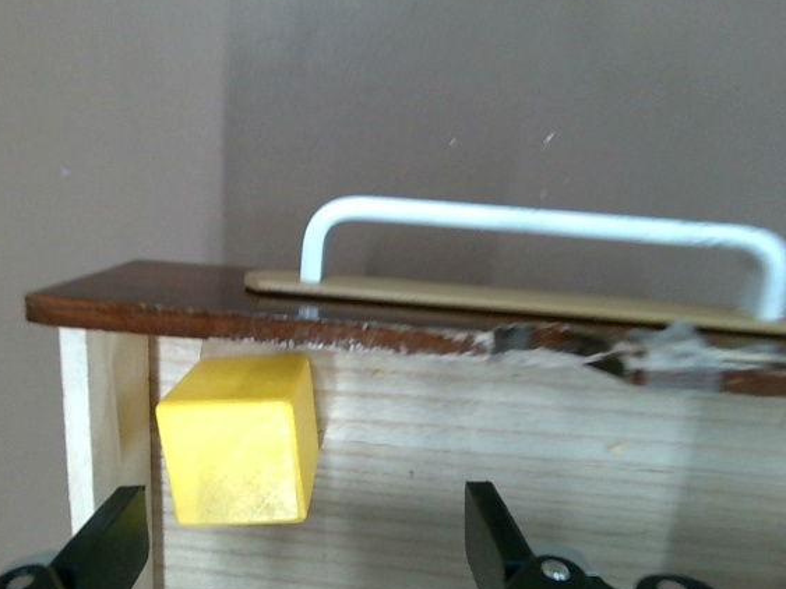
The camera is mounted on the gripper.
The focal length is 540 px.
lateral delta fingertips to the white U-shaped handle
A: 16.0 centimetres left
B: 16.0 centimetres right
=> B
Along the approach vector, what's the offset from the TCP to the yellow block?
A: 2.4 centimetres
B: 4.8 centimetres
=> A
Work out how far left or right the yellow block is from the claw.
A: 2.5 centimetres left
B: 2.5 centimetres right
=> A
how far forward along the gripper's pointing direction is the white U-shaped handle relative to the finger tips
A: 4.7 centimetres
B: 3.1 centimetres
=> B
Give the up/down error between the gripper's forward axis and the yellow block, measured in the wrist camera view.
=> 1.3 centimetres up
